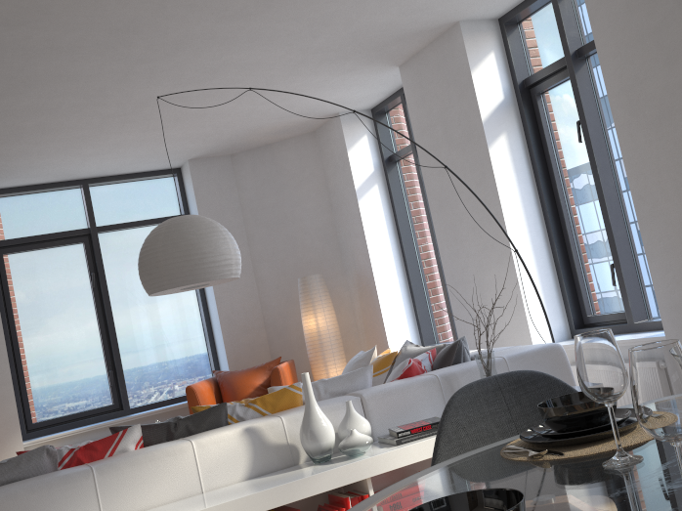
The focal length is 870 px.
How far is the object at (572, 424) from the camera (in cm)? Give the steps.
Endpoints: (520, 434), (635, 415)
Real size ≈ 23.5 cm
Apparent size = √((635 - 520)² + (434 - 415)²) = 117 px
Distance from the camera = focal length · real size / apparent size = 870 · 23.5 / 117 = 174.7 cm
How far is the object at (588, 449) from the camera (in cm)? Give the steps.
Endpoints: (501, 455), (652, 436)
Real size ≈ 30.4 cm
Apparent size = √((652 - 501)² + (455 - 436)²) = 152 px
Distance from the camera = focal length · real size / apparent size = 870 · 30.4 / 152 = 174.0 cm
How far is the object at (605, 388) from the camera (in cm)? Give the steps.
Endpoints: (590, 330), (629, 467)
Real size ≈ 24.0 cm
Apparent size = √((629 - 590)² + (467 - 330)²) = 142 px
Distance from the camera = focal length · real size / apparent size = 870 · 24.0 / 142 = 147.0 cm
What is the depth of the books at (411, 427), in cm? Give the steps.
Endpoints: (389, 434), (439, 421)
Real size ≈ 23.7 cm
Apparent size = √((439 - 389)² + (434 - 421)²) = 52 px
Distance from the camera = focal length · real size / apparent size = 870 · 23.7 / 52 = 396.5 cm
